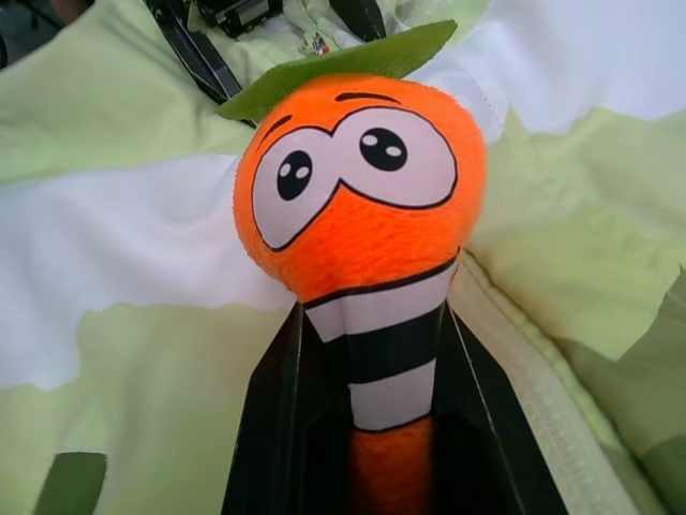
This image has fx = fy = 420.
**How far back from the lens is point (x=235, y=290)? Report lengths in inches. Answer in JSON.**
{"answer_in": 5.6}

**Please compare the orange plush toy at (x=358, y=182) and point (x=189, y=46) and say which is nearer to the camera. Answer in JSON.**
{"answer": "orange plush toy at (x=358, y=182)"}

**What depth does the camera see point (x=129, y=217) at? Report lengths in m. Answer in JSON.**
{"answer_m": 0.156}

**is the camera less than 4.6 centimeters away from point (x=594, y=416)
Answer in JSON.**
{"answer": false}

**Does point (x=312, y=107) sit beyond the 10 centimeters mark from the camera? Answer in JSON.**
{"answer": false}

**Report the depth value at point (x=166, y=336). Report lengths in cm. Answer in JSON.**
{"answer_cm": 13.7}

